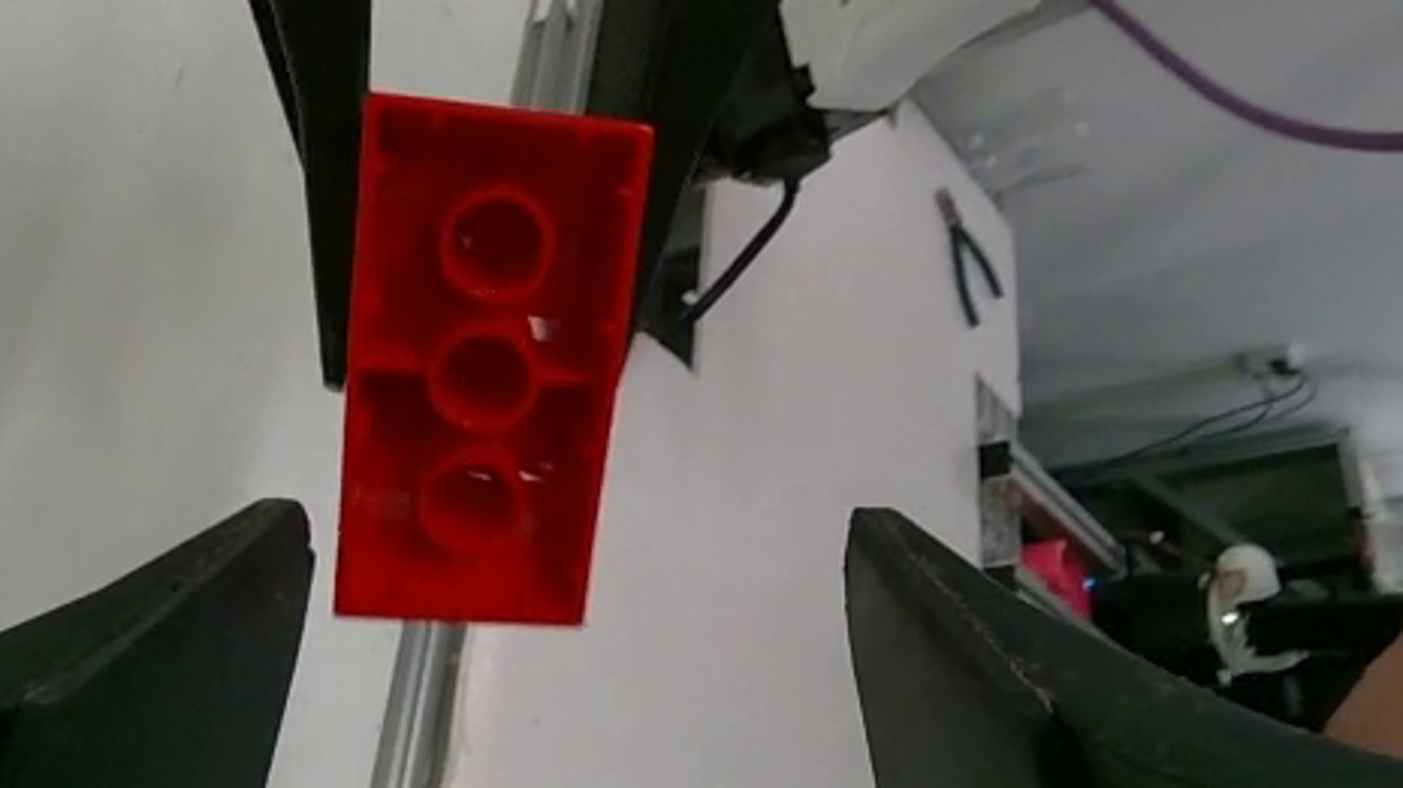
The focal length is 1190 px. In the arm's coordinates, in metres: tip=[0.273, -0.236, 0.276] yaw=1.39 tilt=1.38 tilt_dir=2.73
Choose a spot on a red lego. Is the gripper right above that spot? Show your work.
Red lego: pixel (499, 227)
Going straight down, the gripper lands at: (568, 532)
Gap right in the picture ≈ -0.024 m
Gap up in the picture ≈ 0.029 m
Picture right, in the arm's axes = (cos(yaw), sin(yaw)) = (cos(1.39), sin(1.39)) = (0.180, 0.984)
Picture up, in the arm's axes = (-sin(yaw), cos(yaw)) = (-0.984, 0.180)
Move = gap right × picture right + gap up × picture up = -0.024 × (0.180, 0.984) + 0.029 × (-0.984, 0.180) = (-0.033, -0.018) m
New position = tip + move = (0.273, -0.236) + (-0.033, -0.018) = (0.240, -0.254) m
Distance to move = √((-0.033)² + (-0.018)²) = 0.038 m
Lined up (within 0.02 m)? 0.038 ≥ 0.02, so no
